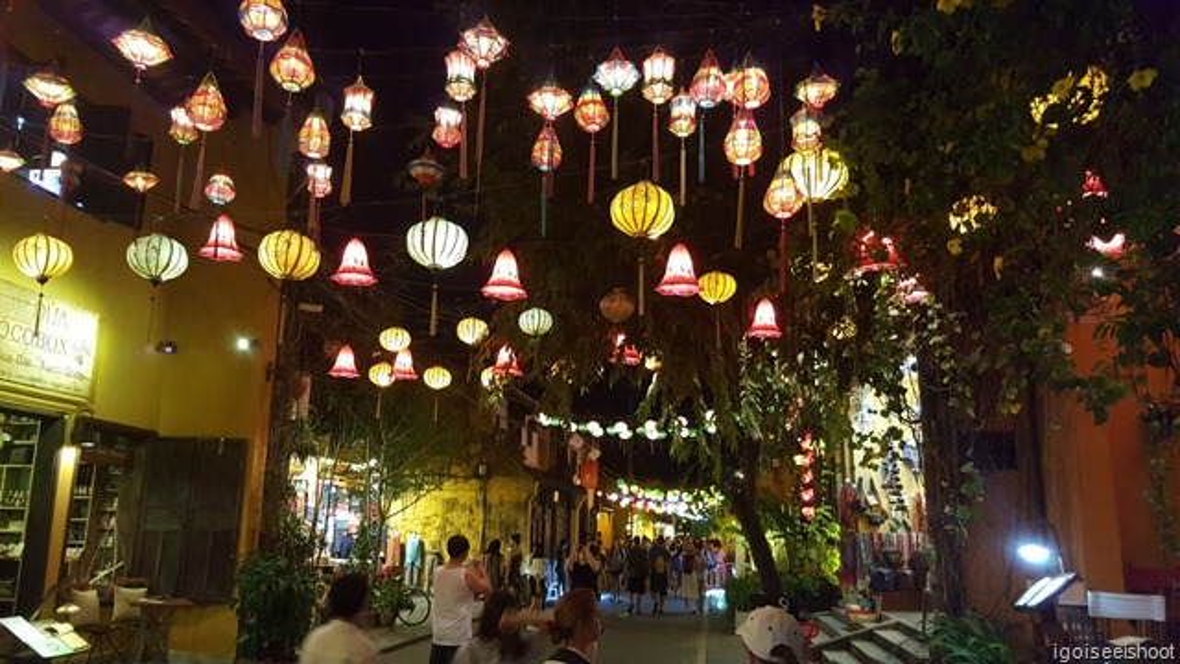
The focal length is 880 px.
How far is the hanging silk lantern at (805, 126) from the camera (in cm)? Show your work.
Edges: (804, 106), (804, 151)
True size ≈ 39.1 cm
Size in pixels = 151 - 106 = 45 px
Distance from the camera = focal length · true size / size in pixels = 880 · 39.1 / 45 = 764.6 cm
